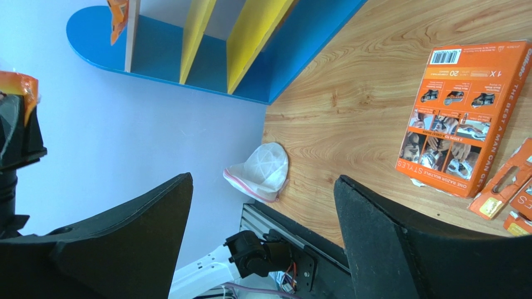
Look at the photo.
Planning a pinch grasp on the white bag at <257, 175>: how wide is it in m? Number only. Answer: 0.142
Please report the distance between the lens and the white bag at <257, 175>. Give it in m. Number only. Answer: 0.712
